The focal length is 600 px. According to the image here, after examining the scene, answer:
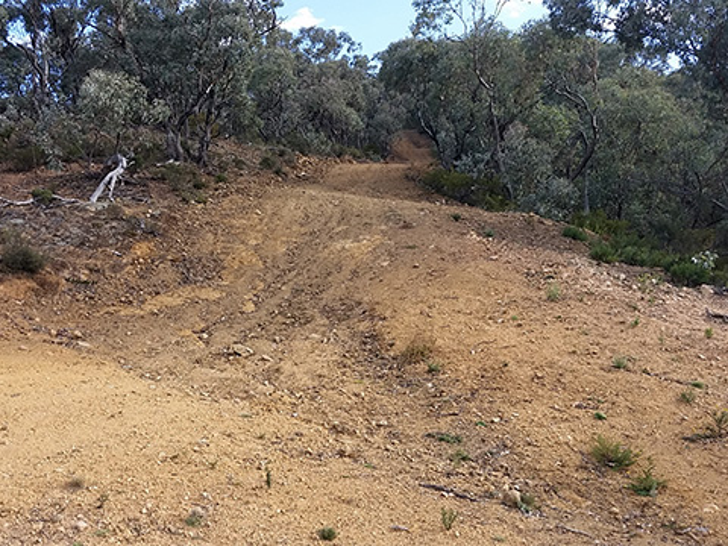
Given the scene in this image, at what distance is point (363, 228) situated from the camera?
36.9ft

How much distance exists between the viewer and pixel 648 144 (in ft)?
51.8

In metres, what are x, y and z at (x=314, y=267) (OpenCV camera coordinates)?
(-0.81, -0.09, 9.76)

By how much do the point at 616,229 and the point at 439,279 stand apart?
565 cm

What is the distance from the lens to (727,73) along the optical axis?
1042 cm

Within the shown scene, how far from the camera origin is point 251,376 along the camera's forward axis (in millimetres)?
6294

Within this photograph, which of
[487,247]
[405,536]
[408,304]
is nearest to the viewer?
[405,536]

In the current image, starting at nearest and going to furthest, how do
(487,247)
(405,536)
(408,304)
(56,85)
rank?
(405,536), (408,304), (487,247), (56,85)

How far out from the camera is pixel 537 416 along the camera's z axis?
5286 millimetres

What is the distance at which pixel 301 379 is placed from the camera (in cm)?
624

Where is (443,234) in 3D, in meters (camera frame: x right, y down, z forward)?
(1.36, -0.67, 10.51)

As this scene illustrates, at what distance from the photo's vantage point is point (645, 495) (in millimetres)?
4271

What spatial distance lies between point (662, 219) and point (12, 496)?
1517 centimetres

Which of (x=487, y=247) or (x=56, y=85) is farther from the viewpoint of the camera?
(x=56, y=85)

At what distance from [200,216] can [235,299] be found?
11.3ft

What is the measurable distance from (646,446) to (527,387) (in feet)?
3.82

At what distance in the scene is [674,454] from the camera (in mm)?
4728

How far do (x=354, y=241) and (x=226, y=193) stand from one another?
412cm

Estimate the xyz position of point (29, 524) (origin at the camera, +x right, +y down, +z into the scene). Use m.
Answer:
(-1.98, 1.49, 3.42)

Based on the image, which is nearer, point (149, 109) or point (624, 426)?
point (624, 426)

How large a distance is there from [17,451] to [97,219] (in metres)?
6.45

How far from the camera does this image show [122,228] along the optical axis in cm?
989

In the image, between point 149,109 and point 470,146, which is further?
point 470,146
